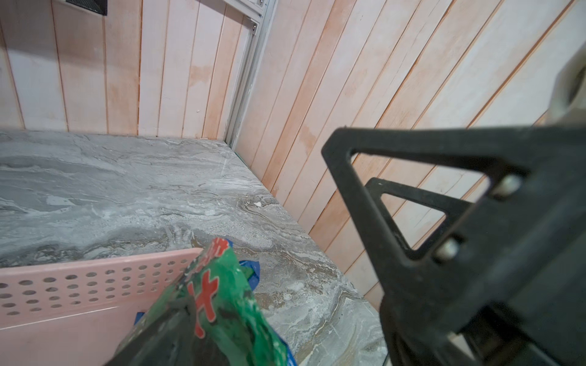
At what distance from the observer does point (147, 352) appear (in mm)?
61

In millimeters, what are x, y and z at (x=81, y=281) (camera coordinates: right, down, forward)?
(-207, 89, 205)

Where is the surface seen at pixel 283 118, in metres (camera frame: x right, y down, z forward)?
(-0.012, -0.193, 0.612)

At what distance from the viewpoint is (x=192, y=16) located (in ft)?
1.641

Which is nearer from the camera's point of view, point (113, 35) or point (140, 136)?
point (113, 35)

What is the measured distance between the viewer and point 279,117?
0.621m

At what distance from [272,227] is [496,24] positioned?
0.520m

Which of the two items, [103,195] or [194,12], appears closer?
[103,195]

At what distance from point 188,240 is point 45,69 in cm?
41.8

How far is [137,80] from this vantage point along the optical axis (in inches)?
19.57

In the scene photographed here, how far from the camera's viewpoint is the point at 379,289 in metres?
0.468

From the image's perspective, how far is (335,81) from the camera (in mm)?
500

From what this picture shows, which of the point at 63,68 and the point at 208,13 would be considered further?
the point at 208,13

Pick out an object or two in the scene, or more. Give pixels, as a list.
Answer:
- bag (222,300)

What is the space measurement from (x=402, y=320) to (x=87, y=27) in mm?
638

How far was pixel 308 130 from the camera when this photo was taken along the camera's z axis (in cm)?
56.5

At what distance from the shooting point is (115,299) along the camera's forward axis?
24.0 centimetres

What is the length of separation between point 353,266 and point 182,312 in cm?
49.5
